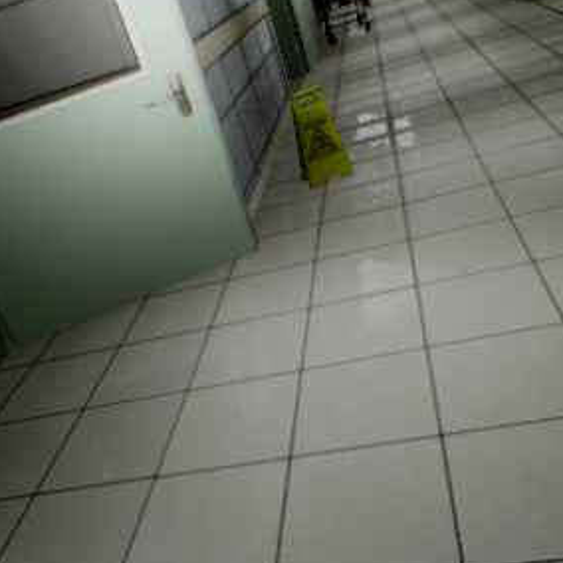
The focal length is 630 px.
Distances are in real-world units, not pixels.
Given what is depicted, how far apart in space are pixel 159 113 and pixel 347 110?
326 centimetres

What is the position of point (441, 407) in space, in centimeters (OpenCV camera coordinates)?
(53, 43, 210)

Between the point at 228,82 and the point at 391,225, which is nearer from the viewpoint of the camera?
the point at 391,225

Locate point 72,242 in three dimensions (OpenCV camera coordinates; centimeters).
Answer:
(-111, -19, 337)

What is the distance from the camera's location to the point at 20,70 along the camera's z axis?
11.9 ft

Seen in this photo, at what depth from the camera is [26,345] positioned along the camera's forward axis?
139 inches

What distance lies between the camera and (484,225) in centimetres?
320

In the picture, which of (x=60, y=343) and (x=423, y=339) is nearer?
(x=423, y=339)

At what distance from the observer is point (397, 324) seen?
104 inches

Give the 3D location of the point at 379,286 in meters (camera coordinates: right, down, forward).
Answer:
(0.46, 0.03, 2.96)

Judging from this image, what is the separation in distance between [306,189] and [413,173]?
0.76 meters

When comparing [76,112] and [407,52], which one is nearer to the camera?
[76,112]

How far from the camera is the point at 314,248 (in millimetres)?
3561

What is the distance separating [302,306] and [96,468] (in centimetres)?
119

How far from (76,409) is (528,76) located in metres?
4.52

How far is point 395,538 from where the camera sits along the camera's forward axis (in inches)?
66.5

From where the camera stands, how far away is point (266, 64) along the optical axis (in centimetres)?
613

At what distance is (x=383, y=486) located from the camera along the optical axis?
1.87m

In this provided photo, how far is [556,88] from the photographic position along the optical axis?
4.86m

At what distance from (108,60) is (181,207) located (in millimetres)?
894

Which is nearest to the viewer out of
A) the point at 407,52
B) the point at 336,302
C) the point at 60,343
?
the point at 336,302

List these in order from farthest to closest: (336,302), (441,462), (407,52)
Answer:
(407,52), (336,302), (441,462)

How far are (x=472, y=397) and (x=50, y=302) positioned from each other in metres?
2.33
